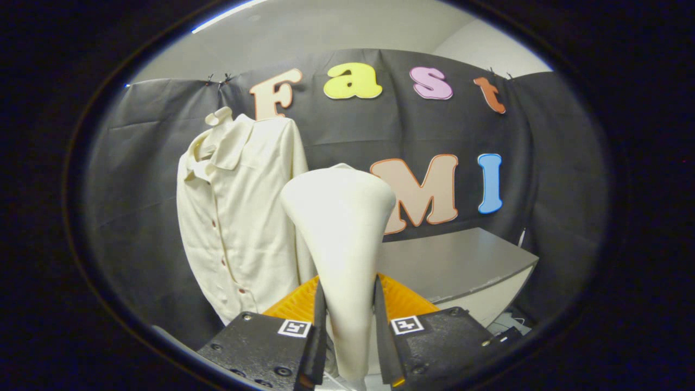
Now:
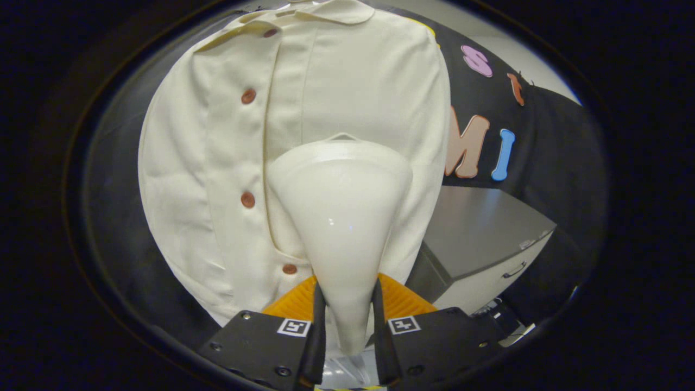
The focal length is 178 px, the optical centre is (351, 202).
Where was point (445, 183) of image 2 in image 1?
[418, 234]
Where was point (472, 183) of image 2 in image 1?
[454, 226]
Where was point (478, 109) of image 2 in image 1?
[440, 145]
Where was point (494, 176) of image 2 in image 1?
[483, 209]
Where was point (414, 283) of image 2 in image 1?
hidden
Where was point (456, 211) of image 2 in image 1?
hidden
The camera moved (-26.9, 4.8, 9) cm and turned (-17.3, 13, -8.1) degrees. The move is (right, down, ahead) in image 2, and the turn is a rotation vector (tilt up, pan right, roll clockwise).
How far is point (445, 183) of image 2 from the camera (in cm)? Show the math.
In image 1: (418, 234)
Lens distortion: too large to triangulate
Depth ≈ 64.0 cm
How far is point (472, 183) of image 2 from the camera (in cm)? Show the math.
In image 1: (454, 226)
Lens distortion: too large to triangulate
Depth ≈ 66.0 cm
